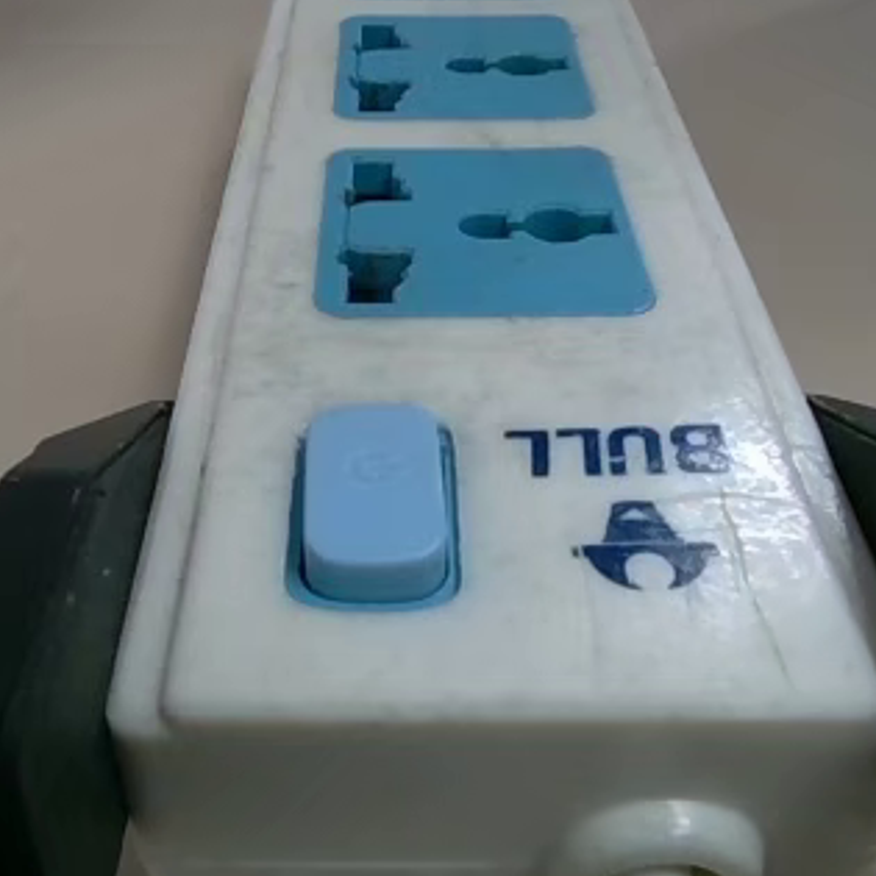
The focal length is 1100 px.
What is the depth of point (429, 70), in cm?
14.7
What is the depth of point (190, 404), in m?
0.095
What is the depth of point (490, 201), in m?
0.120
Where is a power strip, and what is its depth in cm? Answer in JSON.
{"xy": [510, 635], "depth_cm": 7.4}
